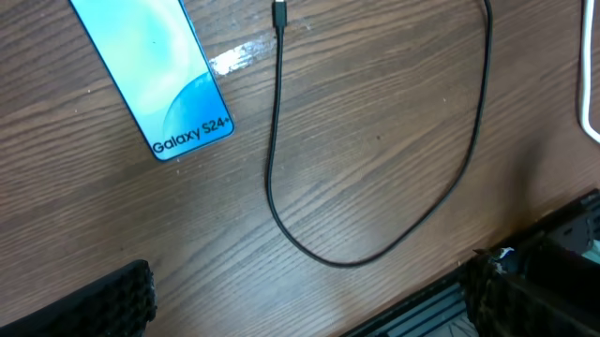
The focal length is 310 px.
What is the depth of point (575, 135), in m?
0.410
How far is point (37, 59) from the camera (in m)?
0.230
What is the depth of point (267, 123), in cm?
29.1
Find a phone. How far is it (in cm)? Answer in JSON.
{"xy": [141, 29], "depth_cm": 23.6}
